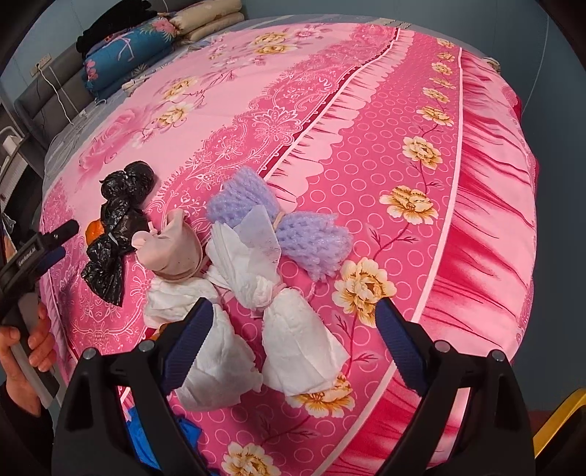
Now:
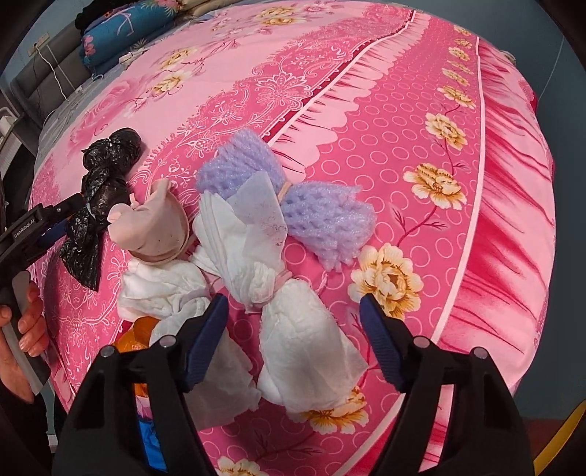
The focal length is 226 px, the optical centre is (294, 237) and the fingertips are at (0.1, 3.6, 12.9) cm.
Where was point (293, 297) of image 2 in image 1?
[286, 302]
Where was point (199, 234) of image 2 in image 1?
[211, 256]
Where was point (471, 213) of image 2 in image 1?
[443, 226]
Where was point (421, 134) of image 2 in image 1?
[397, 159]
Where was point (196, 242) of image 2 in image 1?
[209, 262]
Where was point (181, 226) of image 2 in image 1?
[195, 250]
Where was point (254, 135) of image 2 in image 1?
[252, 172]
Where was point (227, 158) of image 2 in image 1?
[231, 193]
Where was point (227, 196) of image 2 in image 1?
[234, 225]
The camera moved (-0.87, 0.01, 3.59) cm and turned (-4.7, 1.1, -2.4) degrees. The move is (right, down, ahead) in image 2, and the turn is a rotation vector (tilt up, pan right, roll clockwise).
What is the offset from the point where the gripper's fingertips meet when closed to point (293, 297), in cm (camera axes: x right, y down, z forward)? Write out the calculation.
Same point in image 1: (286, 302)
Lens distortion: small
With the camera's turn undone = (286, 302) rotated by (4.7, -1.1, 2.4) degrees = (280, 282)
Disparity in y = 282 − 297 = -15 px
Pixels from centre = 282 − 237 = 45 px
Depth = (focal length × move down − pixels from centre × move ahead) ÷ disparity = (226 × 0.01 − 45 × 3.59) ÷ (-15) = (2.26 − 161.55) ÷ (-15) = -159.29 ÷ (-15) = 10.6 cm
Right of the camera = (x − centre x) × depth ÷ focal length = (293 − 294) × 10.6 ÷ 226 = 0.0 cm
Down from the camera = (y − centre y) × depth ÷ focal length = (297 − 237) × 10.6 ÷ 226 = 2.8 cm
From the fingertips = (right, down, depth) − fingertips = (0.0, 2.8, 10.6) − (0.1, 3.6, 12.9) = (-0.1, -0.8, -2.3) cm
Between the fingers? maybe
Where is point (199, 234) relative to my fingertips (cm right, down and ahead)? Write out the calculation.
Same point in image 1: (211, 256)
Lens distortion: small
With the camera's turn undone = (211, 256) rotated by (4.7, -1.1, 2.4) degrees = (206, 234)
Disparity in x = 206 − 199 = 7 px, too small to triangulate
Depth ≈ 13.9 cm
Right of the camera ≈ -6.3 cm
Down from the camera ≈ -0.2 cm
From the fingertips = (right, down, depth) − fingertips = (-6.3, -0.2, 13.9) − (0.1, 3.6, 12.9) = (-6.4, -3.8, 1.0) cm
Between the fingers? no
